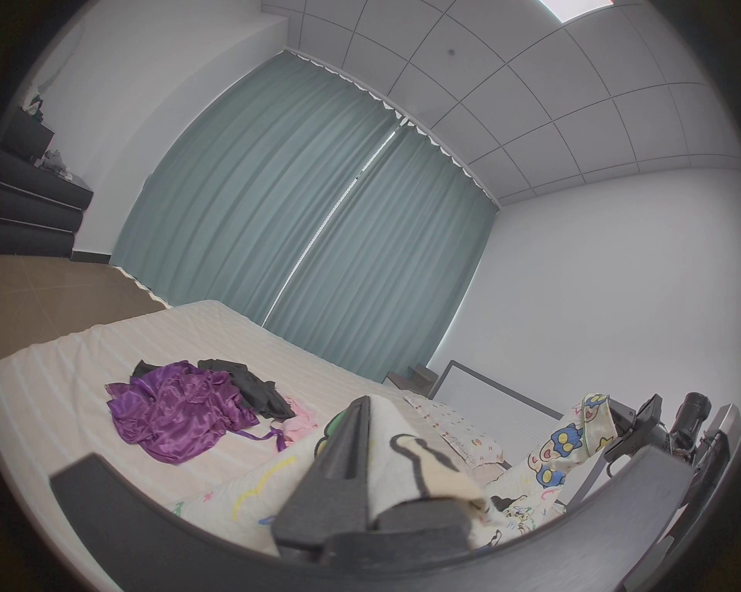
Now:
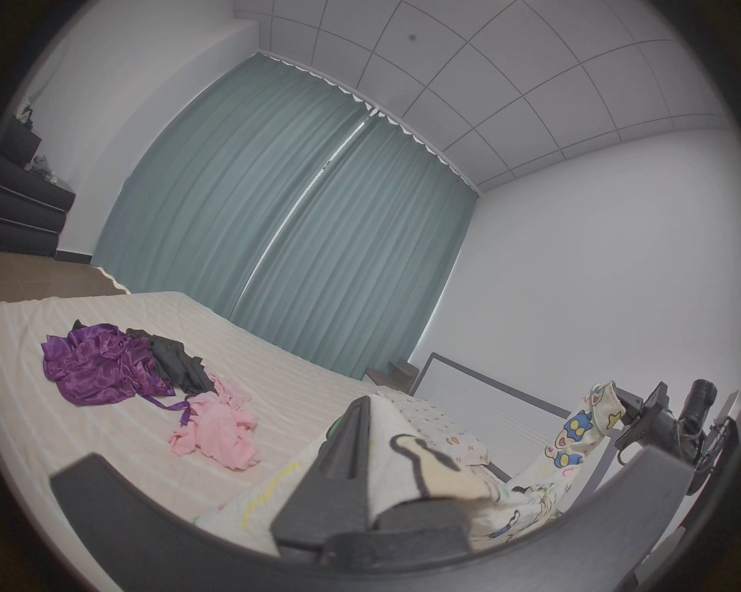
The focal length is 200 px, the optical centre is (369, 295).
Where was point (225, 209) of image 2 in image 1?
[258, 215]
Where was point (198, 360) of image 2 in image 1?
[272, 384]
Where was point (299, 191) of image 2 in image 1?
[332, 200]
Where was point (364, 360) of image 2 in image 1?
[386, 365]
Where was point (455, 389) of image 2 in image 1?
[473, 395]
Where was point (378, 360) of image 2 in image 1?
[399, 365]
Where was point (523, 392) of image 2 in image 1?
[535, 401]
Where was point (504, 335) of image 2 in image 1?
[520, 349]
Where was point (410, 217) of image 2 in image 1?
[436, 230]
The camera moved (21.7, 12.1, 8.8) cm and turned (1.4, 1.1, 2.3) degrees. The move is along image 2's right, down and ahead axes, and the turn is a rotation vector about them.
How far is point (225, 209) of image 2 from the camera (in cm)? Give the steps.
In image 1: (258, 215)
Lens distortion: too large to triangulate
Depth ≈ 134.1 cm
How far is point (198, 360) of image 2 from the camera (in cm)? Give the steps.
In image 1: (272, 384)
Lens distortion: too large to triangulate
Depth ≈ 49.4 cm
